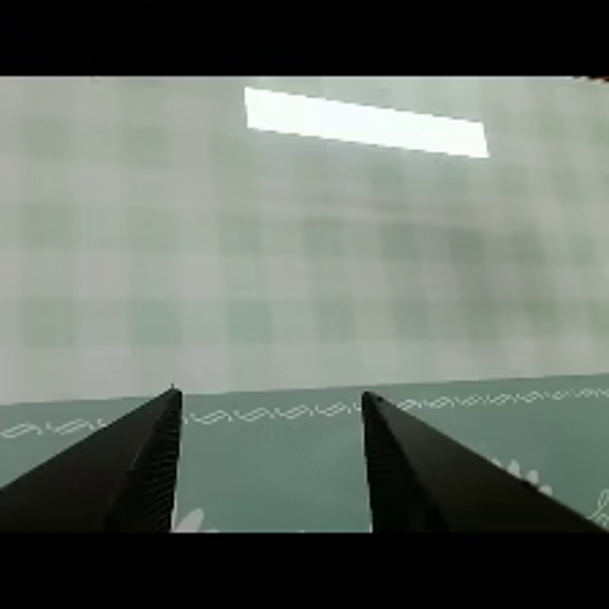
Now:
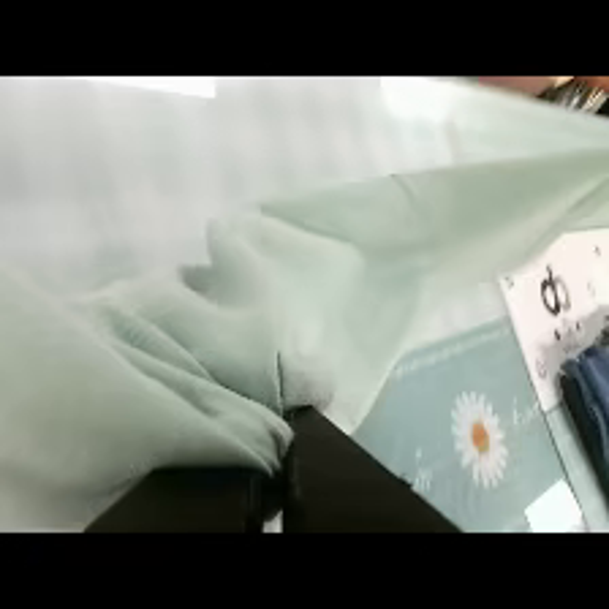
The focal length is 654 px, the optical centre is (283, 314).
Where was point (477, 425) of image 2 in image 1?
out of view
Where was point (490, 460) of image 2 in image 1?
out of view
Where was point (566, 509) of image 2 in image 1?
out of view
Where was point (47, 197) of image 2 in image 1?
[267, 171]
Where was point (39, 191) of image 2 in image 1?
[261, 166]
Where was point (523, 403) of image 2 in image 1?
out of view
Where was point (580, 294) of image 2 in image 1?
out of view
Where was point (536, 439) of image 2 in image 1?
out of view
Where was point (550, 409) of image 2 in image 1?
out of view
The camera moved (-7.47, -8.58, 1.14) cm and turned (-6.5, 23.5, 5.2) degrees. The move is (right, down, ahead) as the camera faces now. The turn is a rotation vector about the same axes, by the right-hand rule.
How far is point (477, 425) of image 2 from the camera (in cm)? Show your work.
Same point in image 1: out of view, so can't triangulate
Depth by eye ≈ 79.4 cm
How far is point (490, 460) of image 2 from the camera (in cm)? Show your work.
Same point in image 1: out of view, so can't triangulate
Depth by eye ≈ 79.2 cm
